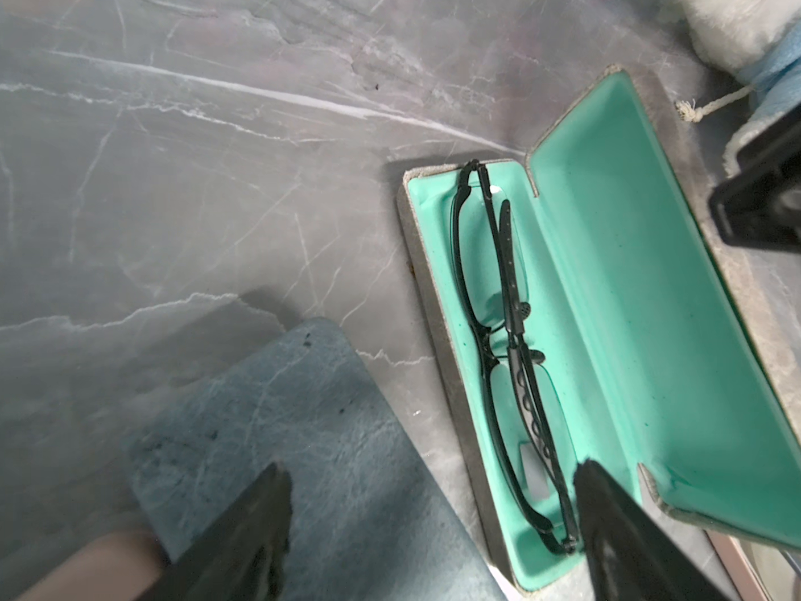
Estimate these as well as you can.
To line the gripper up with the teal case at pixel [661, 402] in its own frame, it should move 8.6 cm right and 2.8 cm down.
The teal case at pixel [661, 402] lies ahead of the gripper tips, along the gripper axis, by 5.0 cm.
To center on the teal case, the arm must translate right.
